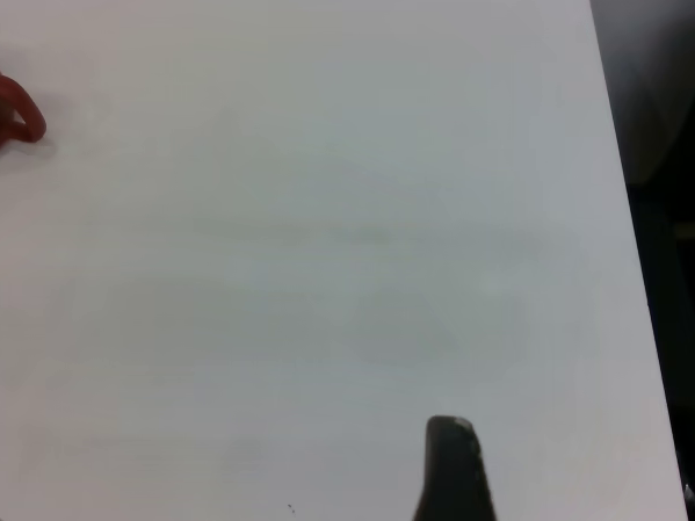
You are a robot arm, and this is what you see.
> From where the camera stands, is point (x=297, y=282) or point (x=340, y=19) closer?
Point (x=297, y=282).
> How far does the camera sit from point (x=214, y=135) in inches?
22.8 in.
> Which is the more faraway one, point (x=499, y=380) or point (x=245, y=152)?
Point (x=245, y=152).
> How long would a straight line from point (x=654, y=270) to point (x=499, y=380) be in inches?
16.9 in.
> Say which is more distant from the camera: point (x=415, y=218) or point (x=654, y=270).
Point (x=654, y=270).
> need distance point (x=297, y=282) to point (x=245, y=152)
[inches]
5.0 in.
